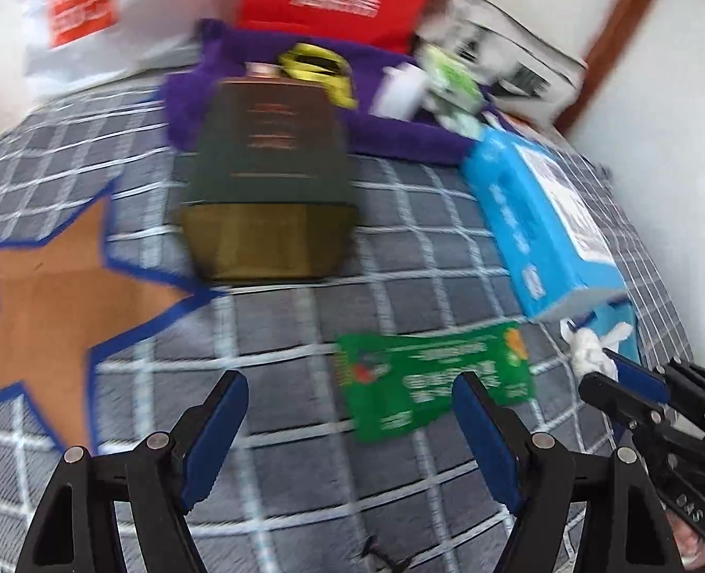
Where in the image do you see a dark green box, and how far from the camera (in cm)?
[266, 163], 12.6 cm

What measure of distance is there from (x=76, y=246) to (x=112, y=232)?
0.089ft

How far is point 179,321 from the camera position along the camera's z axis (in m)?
0.143

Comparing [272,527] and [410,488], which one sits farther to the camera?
[410,488]

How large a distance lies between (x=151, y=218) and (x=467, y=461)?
22.7cm

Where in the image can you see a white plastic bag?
(78,7)

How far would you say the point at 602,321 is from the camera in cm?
23.4

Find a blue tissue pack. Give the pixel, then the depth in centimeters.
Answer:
(539, 221), 19.1 centimeters

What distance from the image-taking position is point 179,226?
0.389 feet

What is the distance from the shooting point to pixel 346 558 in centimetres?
10.6

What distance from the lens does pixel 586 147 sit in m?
0.569

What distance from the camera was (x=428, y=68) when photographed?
266mm

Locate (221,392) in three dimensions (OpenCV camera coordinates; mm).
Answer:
(-43, 34, 95)

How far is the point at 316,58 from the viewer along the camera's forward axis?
0.273 meters

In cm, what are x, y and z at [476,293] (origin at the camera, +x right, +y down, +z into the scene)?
(8.3, 0.4, 20.6)

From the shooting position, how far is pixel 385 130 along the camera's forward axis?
0.743 feet

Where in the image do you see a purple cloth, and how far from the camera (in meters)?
(408, 137), 0.235 meters

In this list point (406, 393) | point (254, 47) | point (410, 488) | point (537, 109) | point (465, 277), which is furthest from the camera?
point (537, 109)

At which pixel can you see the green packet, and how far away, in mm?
[434, 378], 164 mm

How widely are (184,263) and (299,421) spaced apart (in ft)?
0.336

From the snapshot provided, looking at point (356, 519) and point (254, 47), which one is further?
point (254, 47)

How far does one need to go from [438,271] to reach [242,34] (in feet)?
1.140
